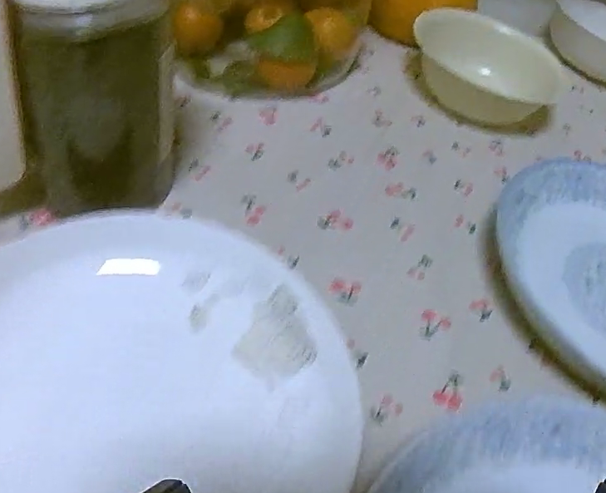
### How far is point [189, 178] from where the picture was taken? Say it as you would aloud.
Thirty-two centimetres.

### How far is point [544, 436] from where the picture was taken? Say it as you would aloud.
Twenty-two centimetres.

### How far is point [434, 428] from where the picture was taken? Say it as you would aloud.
Twenty centimetres.

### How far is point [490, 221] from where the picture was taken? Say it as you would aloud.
Thirty-three centimetres.

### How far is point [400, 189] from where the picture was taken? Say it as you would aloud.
Thirty-three centimetres.

